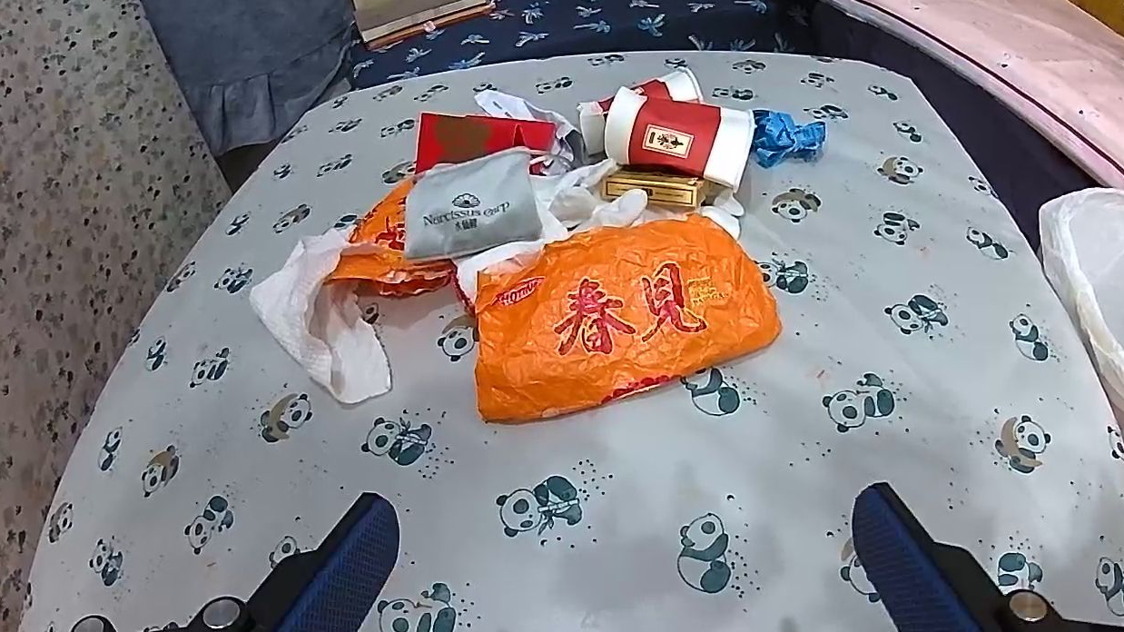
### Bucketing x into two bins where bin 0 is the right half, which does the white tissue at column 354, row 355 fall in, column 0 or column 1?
Column 1.

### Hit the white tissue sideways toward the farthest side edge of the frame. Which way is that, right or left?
Right.

